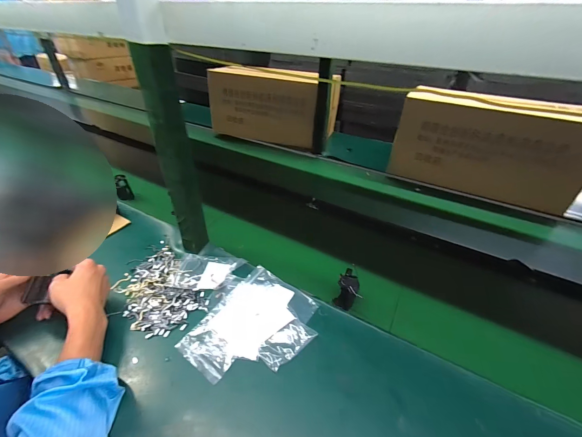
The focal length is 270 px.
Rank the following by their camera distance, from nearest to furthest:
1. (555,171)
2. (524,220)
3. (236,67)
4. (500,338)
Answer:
(500,338)
(555,171)
(524,220)
(236,67)

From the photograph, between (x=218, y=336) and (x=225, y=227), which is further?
(x=225, y=227)

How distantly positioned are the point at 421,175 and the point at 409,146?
0.356 feet

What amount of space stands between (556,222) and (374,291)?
674 mm

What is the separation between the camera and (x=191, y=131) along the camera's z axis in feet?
3.83

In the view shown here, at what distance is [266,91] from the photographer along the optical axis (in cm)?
108.0

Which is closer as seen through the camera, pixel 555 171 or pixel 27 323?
pixel 27 323

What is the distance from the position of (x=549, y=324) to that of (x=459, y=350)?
333 mm

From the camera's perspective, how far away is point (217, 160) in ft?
3.86

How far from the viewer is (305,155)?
1.14 meters

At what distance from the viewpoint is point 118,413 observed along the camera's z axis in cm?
37.4

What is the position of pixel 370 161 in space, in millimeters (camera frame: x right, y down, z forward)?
(326, -235, 1099)

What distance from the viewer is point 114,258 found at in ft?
1.94

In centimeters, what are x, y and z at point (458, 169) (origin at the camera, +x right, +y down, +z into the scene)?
(55.8, -16.2, 88.8)

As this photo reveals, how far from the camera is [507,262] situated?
0.63 m

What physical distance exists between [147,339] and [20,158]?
102.8cm

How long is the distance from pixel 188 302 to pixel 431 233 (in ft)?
2.47

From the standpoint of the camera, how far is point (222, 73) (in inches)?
42.48

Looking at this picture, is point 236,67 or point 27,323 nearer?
point 27,323

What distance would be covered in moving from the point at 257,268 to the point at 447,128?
74.6 cm

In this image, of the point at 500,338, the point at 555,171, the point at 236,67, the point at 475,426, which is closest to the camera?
the point at 475,426

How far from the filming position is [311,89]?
997 millimetres

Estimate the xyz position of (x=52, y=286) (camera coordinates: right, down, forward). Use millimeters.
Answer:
(-381, 108, 427)
